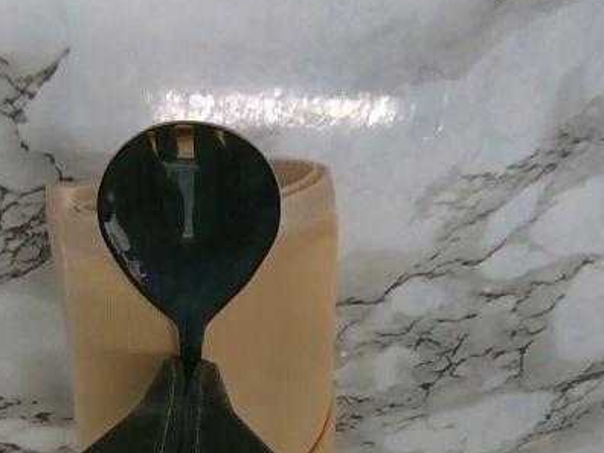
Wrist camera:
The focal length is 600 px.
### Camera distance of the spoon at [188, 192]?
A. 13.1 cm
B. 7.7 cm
A

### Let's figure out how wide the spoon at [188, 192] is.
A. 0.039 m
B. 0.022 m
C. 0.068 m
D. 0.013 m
A

